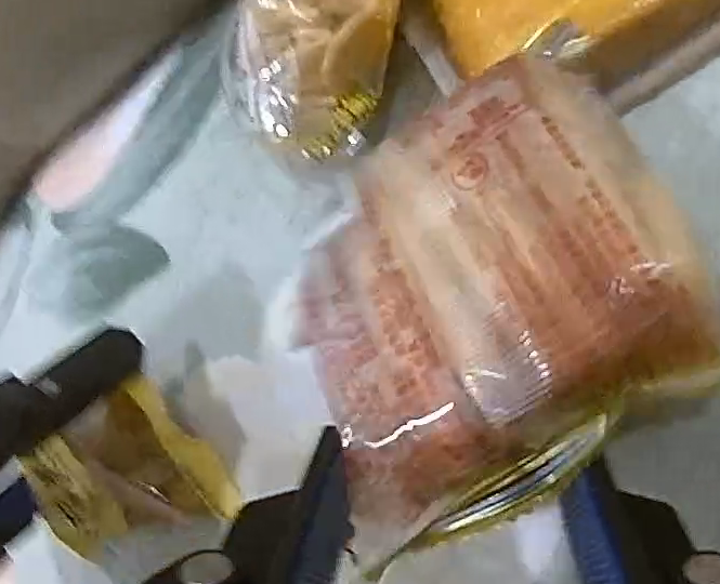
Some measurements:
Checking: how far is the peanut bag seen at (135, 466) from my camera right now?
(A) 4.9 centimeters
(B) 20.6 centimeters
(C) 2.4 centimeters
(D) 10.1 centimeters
B
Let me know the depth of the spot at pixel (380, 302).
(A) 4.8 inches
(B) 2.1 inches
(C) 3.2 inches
A
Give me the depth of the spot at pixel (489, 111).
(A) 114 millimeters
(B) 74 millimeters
A
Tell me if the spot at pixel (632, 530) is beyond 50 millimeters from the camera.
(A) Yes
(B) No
A
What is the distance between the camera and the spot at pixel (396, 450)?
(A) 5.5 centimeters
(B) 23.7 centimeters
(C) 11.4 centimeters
C
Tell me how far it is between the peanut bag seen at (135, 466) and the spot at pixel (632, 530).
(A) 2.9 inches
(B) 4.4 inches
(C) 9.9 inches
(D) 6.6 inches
D
